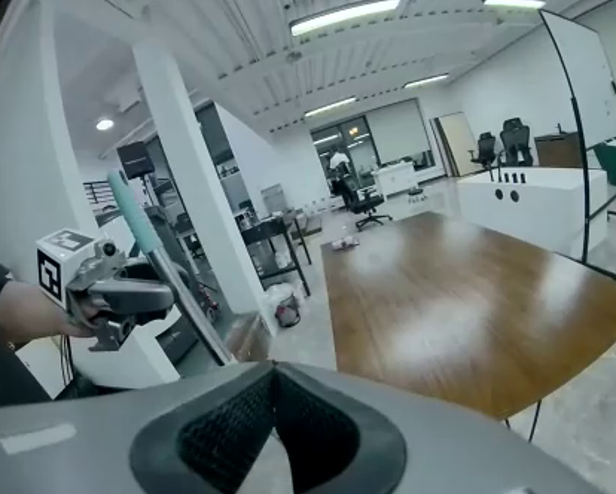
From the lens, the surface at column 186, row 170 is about 1.38 metres away.
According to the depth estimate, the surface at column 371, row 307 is 0.53 metres from the camera.
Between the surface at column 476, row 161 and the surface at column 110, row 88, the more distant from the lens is the surface at column 476, row 161.
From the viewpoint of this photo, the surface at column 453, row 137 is 5.01 metres away.
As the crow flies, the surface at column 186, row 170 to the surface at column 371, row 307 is 1.47 metres.
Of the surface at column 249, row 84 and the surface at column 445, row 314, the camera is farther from the surface at column 249, row 84.
